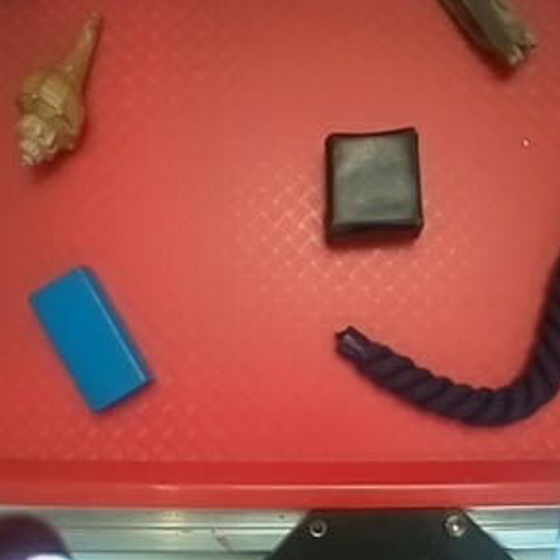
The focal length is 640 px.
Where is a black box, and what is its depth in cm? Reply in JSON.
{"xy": [374, 183], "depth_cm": 29.2}
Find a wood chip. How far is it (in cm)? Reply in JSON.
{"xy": [483, 8], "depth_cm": 30.2}
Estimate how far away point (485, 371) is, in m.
0.298
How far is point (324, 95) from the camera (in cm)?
31.1
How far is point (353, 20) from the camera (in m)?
0.314
